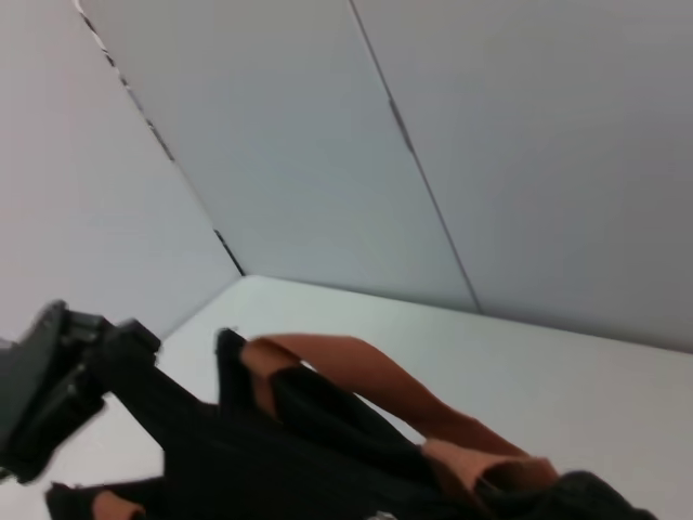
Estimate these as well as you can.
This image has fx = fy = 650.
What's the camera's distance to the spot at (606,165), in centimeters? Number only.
42.9
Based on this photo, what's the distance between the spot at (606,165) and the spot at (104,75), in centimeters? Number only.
61.0
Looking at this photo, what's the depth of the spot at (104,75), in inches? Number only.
31.2
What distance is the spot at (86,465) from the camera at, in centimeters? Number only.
68.1
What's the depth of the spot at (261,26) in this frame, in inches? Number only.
22.6
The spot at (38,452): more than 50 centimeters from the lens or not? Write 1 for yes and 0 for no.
0
